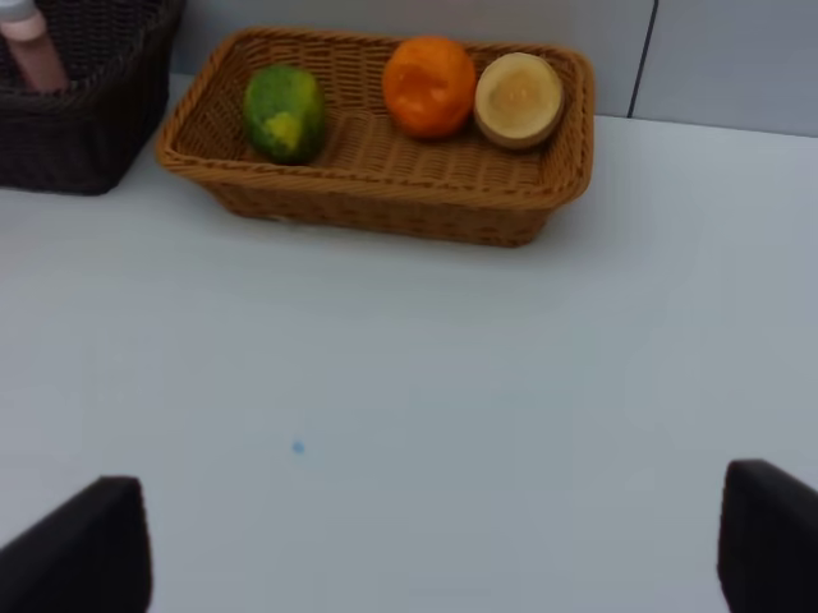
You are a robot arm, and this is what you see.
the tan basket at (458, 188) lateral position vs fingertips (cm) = 2.8 to the right
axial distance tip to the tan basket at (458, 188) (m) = 0.382
